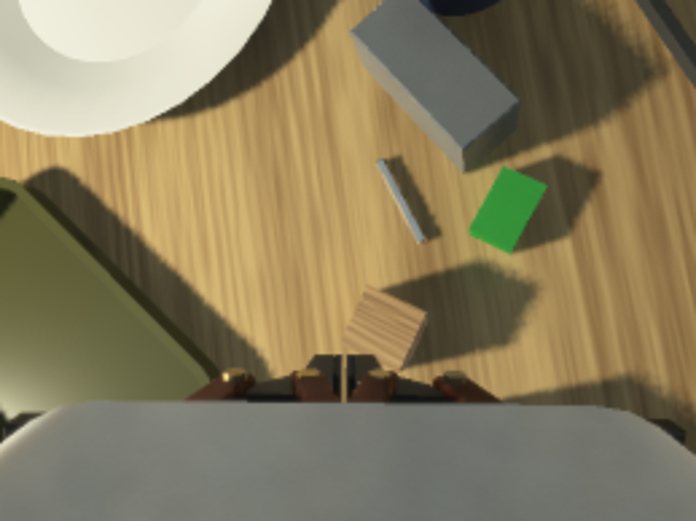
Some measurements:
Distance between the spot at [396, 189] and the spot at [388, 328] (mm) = 73
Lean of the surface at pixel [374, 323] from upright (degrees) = 90
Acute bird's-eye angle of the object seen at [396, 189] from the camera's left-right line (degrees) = 64
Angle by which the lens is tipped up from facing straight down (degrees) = 14
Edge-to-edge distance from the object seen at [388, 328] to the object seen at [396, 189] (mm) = 28
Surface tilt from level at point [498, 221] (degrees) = 1
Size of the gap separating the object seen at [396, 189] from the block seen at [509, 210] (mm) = 20
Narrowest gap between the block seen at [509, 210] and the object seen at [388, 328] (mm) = 43
